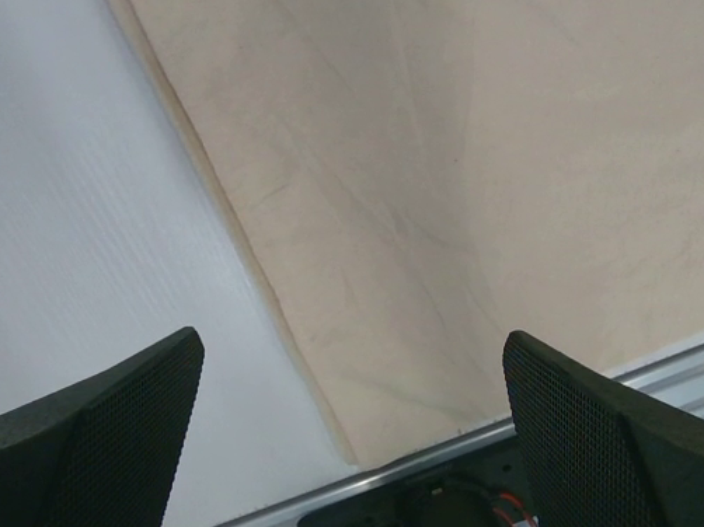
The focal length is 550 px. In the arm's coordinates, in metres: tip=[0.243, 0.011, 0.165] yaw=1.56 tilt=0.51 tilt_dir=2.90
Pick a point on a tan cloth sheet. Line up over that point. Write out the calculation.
Tan cloth sheet: at (476, 133)
Spot straight below the gripper: (317, 204)
Gap right in the image ≈ 0.085 m
Gap up in the image ≈ 0.036 m
Image right, in the arm's axes = (cos(yaw), sin(yaw)) = (cos(1.56), sin(1.56)) = (0.011, 1.000)
Image up, in the arm's axes = (-sin(yaw), cos(yaw)) = (-1.000, 0.011)
Move = gap right × image right + gap up × image up = 0.085 × (0.011, 1.000) + 0.036 × (-1.000, 0.011) = (-0.035, 0.085) m
New position = tip + move = (0.243, 0.011) + (-0.035, 0.085) = (0.208, 0.096) m
Distance to move = √((-0.035)² + 0.085²) = 0.092 m
Lined up already (within 0.02 m)? 0.092 ≥ 0.02, so no
